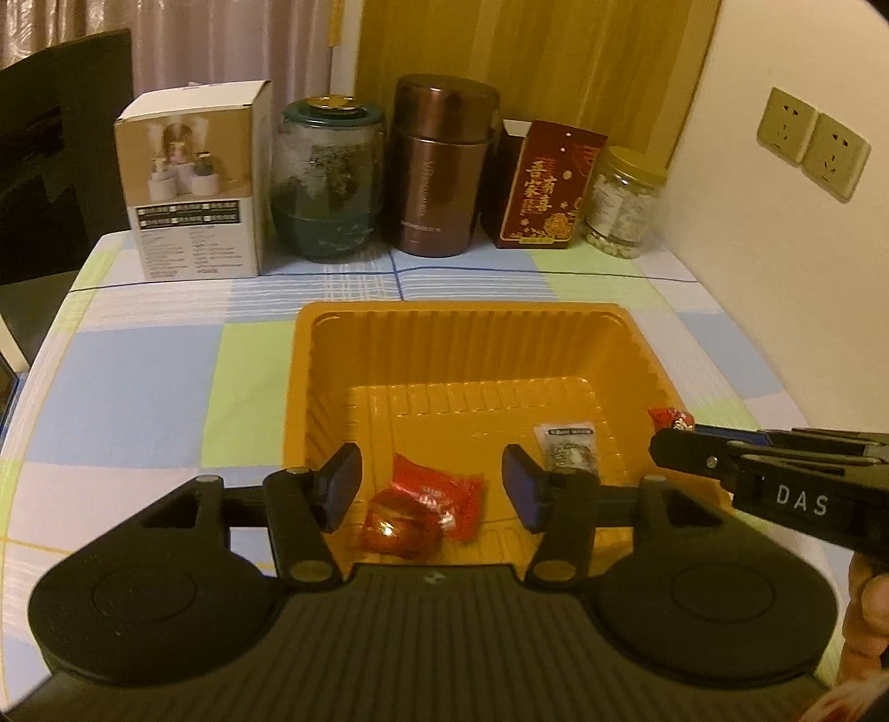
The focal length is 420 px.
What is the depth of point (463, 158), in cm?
39.4
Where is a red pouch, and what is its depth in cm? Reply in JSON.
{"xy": [452, 497], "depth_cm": 23.8}
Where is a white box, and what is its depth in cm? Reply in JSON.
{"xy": [195, 146], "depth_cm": 28.1}
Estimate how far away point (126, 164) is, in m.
0.267
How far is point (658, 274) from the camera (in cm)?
53.0
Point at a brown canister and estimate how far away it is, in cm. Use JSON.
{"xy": [443, 116], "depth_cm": 35.9}
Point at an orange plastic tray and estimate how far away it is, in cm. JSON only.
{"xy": [443, 384], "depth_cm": 33.7}
